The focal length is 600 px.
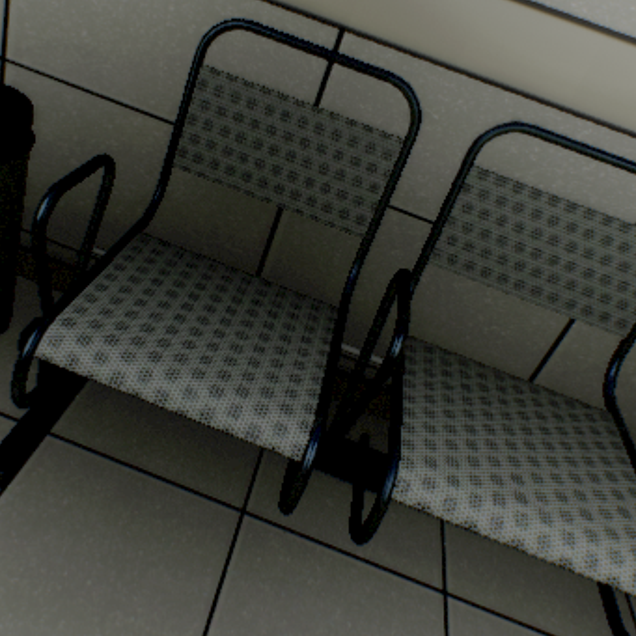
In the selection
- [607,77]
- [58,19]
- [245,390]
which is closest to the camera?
[245,390]

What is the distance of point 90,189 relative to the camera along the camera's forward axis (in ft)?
5.28

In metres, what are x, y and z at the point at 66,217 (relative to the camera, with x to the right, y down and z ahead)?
(-0.74, -0.30, 1.67)

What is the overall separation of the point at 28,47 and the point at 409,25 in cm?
96

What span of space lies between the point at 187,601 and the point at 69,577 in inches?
9.3

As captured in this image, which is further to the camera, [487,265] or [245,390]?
[487,265]

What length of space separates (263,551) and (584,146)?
1.14 m

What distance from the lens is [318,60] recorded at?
1.33 metres

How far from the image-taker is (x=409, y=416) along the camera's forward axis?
1.19 metres

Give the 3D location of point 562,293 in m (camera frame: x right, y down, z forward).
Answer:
(0.57, -0.07, 1.45)

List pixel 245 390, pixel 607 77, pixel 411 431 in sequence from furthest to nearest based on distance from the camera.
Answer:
pixel 607 77 → pixel 411 431 → pixel 245 390

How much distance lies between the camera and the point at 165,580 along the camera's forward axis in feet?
4.17

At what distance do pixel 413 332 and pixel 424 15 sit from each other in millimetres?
841

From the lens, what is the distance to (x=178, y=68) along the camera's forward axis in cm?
139

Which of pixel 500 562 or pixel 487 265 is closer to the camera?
pixel 487 265

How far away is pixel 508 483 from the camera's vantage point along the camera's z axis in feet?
3.75

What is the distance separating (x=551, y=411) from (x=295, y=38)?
991mm

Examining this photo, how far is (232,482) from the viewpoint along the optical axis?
1.51 m

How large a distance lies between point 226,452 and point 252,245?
0.55 meters

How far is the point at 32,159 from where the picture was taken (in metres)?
1.58

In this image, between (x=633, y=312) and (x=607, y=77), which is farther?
(x=633, y=312)

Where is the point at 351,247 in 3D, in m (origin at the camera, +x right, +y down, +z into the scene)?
(0.08, -0.20, 1.59)

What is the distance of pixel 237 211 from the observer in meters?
1.58
